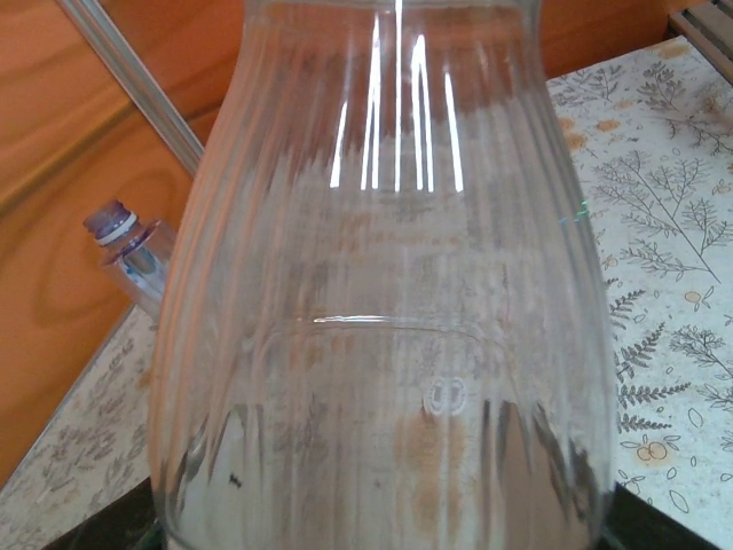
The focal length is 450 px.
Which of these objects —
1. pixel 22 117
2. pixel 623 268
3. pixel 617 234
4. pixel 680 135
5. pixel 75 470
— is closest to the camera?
pixel 623 268

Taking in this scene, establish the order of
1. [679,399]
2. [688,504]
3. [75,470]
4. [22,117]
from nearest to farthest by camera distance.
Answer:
[688,504]
[679,399]
[75,470]
[22,117]

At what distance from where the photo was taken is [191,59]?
67.8cm

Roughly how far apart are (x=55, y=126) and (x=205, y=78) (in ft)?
0.728

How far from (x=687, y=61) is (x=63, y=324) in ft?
2.575

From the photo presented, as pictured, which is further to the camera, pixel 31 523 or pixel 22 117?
pixel 22 117

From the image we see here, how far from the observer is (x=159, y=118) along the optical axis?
74.4 centimetres

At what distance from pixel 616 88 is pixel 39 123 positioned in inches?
27.87

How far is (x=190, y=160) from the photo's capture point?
0.792 meters

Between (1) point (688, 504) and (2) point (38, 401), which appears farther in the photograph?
(2) point (38, 401)

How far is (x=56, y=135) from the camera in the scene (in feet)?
1.967

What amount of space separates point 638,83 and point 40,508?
2.335 feet

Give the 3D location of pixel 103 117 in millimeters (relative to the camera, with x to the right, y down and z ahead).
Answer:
(-399, -237, 669)

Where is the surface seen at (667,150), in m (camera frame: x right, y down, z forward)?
(0.256, -0.105, 0.377)

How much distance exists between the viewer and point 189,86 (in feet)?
2.335

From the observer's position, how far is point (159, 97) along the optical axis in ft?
2.383

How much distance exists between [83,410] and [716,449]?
54.7cm

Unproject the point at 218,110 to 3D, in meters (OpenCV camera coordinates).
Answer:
(-0.246, -0.270, 0.735)

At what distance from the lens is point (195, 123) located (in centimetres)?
75.8

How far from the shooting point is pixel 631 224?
33.6 centimetres

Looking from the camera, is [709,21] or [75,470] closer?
[75,470]

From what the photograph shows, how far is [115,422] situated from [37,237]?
0.283 m

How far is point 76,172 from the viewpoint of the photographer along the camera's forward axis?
24.40 inches
